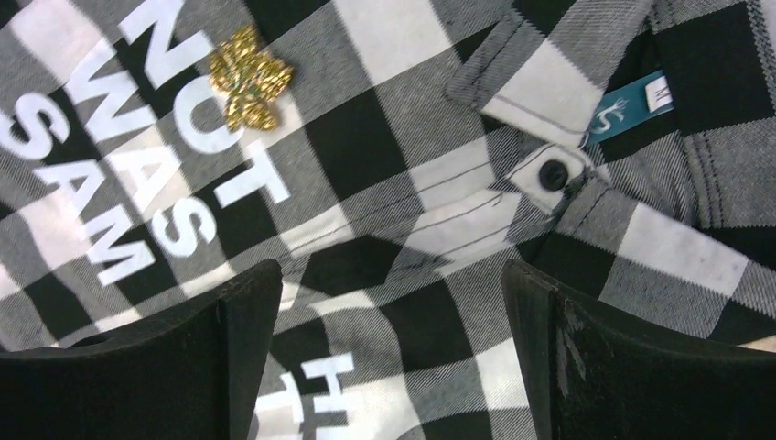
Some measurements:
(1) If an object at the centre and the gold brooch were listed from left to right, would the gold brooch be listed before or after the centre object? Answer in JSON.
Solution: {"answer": "before"}
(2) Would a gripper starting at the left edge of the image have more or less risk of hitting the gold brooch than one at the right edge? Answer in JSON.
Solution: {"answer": "more"}
